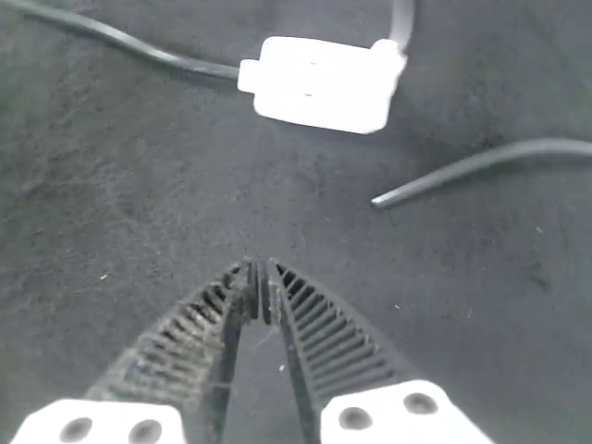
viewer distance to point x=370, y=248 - 18.3 cm
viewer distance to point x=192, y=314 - 10.3 cm
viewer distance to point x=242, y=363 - 18.1 cm
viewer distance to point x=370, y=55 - 16.8 cm
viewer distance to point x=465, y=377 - 19.0 cm
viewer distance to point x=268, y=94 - 17.0 cm
